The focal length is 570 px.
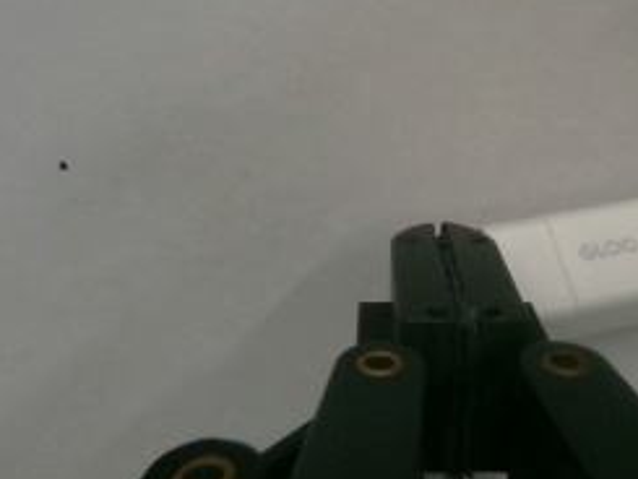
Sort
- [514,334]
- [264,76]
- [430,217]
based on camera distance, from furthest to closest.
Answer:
[264,76], [430,217], [514,334]

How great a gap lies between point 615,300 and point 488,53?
80mm

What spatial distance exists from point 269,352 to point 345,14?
9.2 cm

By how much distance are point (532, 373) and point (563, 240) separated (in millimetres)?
32

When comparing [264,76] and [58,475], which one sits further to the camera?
[264,76]

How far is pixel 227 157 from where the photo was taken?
0.421ft

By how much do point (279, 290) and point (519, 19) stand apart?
9.7 cm

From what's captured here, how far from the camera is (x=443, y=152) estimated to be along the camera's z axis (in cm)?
12.6

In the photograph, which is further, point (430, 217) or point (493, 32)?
point (493, 32)

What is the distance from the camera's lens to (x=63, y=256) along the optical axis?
0.119m

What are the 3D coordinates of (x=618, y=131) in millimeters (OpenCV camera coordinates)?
(71, -26, 126)

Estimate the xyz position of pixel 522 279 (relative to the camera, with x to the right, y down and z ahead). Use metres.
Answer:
(0.032, 0.006, 0.087)

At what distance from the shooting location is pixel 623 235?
3.39 inches

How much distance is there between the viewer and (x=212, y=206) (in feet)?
0.401

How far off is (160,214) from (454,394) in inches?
2.96

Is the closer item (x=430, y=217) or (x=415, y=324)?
(x=415, y=324)

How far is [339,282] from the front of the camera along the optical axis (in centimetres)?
11.2

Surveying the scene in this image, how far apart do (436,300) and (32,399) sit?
76 mm

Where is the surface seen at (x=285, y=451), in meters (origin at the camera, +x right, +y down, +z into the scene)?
(-0.004, 0.024, 0.064)

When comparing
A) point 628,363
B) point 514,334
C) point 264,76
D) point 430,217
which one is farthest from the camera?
point 264,76

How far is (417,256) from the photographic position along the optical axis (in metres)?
0.086

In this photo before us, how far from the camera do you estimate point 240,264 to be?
0.380ft

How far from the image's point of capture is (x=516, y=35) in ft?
0.466
